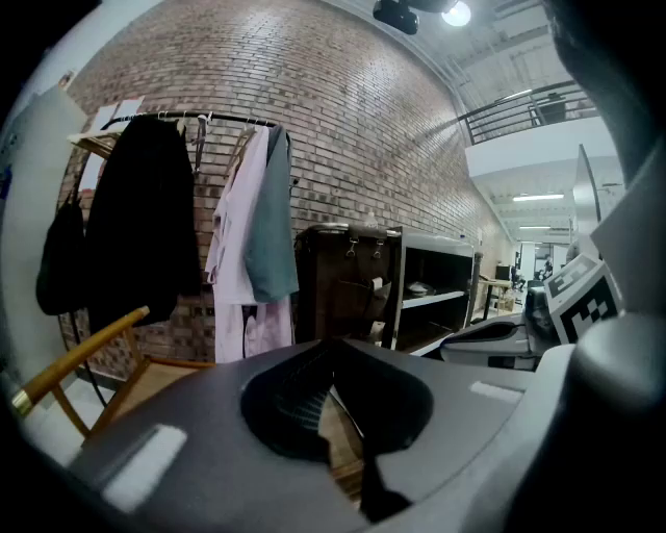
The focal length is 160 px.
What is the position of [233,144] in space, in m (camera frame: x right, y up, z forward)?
(-0.526, 0.641, 0.628)

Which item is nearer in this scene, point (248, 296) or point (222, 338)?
point (248, 296)

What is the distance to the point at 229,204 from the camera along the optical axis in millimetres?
341

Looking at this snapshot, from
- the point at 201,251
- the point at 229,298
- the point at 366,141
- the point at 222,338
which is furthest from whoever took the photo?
the point at 366,141

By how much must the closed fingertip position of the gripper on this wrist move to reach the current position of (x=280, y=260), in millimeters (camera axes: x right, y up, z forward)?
(-135, 63, 260)

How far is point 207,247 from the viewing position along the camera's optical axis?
0.64 m

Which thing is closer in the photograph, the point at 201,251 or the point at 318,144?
the point at 201,251

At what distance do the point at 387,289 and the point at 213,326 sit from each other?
2.781 ft

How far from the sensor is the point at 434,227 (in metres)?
1.45

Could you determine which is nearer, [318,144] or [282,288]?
[282,288]

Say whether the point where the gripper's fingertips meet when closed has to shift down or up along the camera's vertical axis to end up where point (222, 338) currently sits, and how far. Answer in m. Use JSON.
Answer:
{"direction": "down", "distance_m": 0.183}

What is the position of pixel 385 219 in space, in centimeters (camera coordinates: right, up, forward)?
(39.6, 34.3, 112.0)

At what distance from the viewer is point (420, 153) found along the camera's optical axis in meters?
1.32

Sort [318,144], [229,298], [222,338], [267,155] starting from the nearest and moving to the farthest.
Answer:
[229,298]
[267,155]
[222,338]
[318,144]

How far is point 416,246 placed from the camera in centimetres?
58.1

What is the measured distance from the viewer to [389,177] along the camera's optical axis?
3.686ft

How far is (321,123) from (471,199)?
278.9 centimetres

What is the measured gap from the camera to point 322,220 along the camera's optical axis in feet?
2.95

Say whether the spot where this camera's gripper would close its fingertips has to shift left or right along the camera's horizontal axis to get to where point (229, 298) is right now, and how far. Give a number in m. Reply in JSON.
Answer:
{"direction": "left", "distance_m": 0.238}

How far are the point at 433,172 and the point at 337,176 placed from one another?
1.31m

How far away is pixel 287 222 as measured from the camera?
0.38m

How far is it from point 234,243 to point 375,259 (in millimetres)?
434

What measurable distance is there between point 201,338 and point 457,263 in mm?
1674

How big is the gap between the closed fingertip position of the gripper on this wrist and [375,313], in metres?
0.47

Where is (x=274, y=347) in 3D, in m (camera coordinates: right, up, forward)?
(-0.183, -0.259, 0.442)

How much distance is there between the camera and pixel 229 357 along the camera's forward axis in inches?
16.65

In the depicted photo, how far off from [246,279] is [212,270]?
1.059 feet
